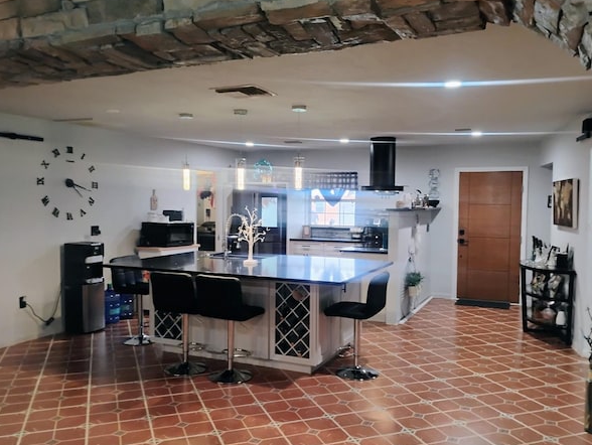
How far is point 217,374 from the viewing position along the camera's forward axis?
13.9 ft

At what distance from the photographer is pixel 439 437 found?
3129 millimetres

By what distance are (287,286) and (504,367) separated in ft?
6.98

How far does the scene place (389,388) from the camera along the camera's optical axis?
3950 mm

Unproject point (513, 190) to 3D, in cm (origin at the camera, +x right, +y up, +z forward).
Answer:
(327, 48, 734)

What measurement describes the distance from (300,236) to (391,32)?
22.7 feet

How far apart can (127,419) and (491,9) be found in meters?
3.25

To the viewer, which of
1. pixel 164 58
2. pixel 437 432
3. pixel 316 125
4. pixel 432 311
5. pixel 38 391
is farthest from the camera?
pixel 432 311

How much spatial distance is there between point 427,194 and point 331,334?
3.92 m

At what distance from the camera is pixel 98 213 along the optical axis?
241 inches

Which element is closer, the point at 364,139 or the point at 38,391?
the point at 38,391

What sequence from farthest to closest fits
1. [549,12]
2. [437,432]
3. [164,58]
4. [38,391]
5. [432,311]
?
[432,311]
[38,391]
[437,432]
[164,58]
[549,12]

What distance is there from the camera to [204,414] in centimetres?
346

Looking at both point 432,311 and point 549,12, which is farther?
point 432,311

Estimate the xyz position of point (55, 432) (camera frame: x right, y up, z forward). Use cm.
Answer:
(-155, -136, 319)

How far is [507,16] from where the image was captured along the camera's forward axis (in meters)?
1.57

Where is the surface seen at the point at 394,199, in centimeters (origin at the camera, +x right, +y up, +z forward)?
(139, 32, 695)

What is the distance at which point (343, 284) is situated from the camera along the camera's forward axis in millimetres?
3862

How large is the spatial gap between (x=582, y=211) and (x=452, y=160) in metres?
2.99

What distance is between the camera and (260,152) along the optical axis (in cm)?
902

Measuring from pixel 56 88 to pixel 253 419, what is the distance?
294cm

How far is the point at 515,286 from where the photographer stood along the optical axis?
7403 mm

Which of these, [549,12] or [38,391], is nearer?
[549,12]
